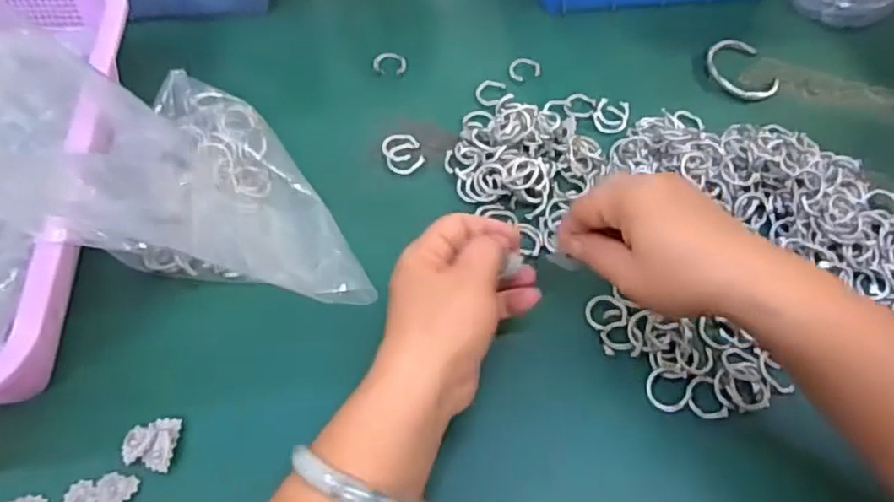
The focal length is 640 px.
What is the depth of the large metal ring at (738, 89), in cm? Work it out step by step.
Edges: (714, 43), (768, 100)
Actual size: about 6.6 cm
Apparent size = sqrt((768 - 714)^2 + (100 - 43)^2) = 79 px
Depth = focal length * actual size / apparent size = 640 * 6.6 / 79 = 53.5 cm
